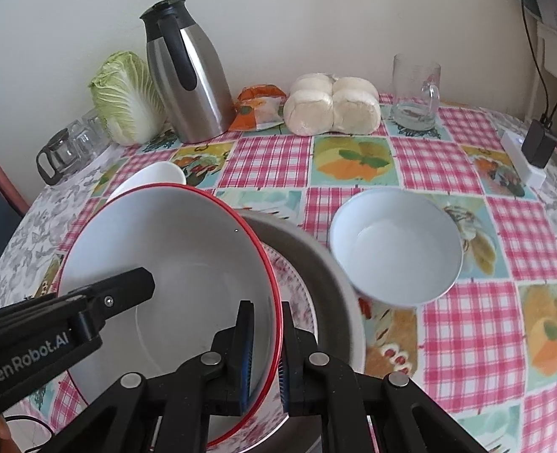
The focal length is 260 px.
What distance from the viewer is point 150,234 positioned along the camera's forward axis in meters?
0.128

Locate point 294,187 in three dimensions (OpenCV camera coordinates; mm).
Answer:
(21, -49, 326)

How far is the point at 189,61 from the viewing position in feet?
0.994

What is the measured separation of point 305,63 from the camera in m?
0.484

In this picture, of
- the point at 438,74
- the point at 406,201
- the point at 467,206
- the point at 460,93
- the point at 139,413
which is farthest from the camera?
the point at 460,93

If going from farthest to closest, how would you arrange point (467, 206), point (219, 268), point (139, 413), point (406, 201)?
point (467, 206), point (406, 201), point (219, 268), point (139, 413)

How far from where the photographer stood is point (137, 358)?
0.121 meters

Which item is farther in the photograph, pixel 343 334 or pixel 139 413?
pixel 343 334

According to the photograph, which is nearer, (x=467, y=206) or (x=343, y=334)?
(x=343, y=334)

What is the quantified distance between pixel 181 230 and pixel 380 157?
0.296m

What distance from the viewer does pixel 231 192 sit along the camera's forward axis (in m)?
0.339

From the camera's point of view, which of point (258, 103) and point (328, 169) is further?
point (258, 103)

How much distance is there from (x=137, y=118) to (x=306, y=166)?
35.9 cm

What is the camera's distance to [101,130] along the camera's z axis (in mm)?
507

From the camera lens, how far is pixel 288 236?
202 millimetres

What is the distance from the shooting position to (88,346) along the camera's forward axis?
0.065 meters

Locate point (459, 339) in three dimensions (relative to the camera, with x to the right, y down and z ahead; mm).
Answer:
(165, 98, 174)

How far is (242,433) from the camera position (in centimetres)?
12.4

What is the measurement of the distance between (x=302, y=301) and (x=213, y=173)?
26.5 cm

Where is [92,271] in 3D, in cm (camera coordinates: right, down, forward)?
(-9.9, 2.3, 11.1)

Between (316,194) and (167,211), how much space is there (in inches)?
8.65

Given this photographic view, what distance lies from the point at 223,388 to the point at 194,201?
0.254 feet
